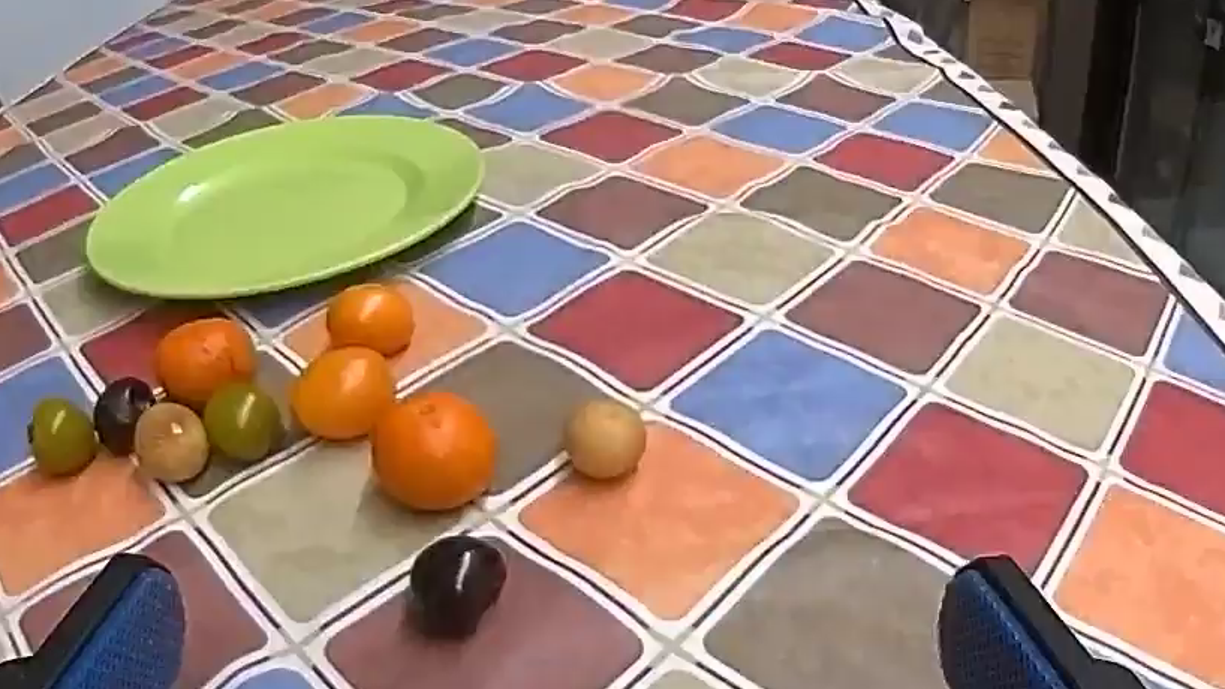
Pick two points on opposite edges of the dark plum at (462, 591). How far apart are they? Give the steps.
Real size ≈ 2.5 cm
Opposite edges: (411, 566), (493, 607)
Size in the image = sqrt((493 - 411)^2 + (607 - 566)^2) = 92 px
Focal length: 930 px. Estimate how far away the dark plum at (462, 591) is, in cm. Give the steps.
Distance = focal length * real size / size in the image = 930 * 2.5 / 92 = 25.3 cm
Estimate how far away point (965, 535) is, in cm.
26.3
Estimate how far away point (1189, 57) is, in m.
1.524
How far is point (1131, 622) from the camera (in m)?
0.222
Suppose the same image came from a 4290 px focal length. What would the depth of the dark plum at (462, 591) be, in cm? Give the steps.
Distance = focal length * real size / size in the image = 4290 * 2.5 / 92 = 116.6 cm
